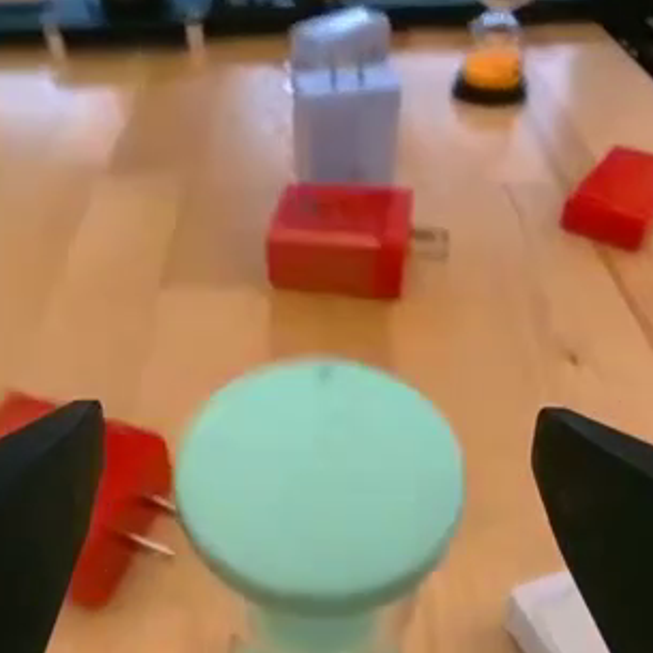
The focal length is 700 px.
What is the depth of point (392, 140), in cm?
32.9
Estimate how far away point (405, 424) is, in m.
0.110
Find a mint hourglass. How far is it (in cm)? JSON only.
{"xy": [324, 482], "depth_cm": 10.3}
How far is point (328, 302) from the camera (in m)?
0.286
